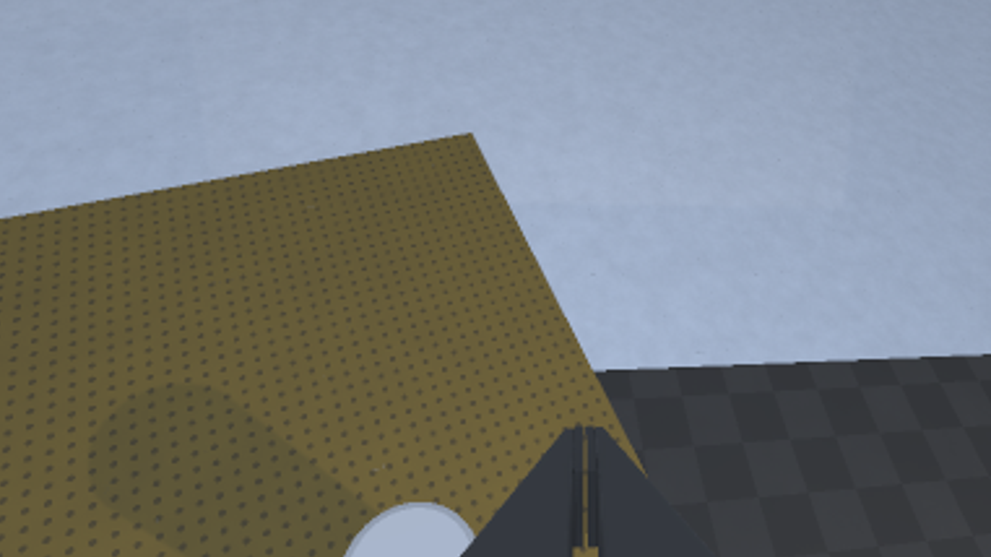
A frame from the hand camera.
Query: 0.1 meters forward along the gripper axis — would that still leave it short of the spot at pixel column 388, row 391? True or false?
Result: True
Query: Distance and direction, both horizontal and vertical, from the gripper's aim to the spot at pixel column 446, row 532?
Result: 0.067 meters to the left / 0.095 meters down
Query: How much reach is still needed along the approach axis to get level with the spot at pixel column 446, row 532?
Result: 0.147 meters
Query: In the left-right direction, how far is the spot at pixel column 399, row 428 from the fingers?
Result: 0.133 meters to the left
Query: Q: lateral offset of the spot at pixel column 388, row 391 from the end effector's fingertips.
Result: 0.146 meters to the left
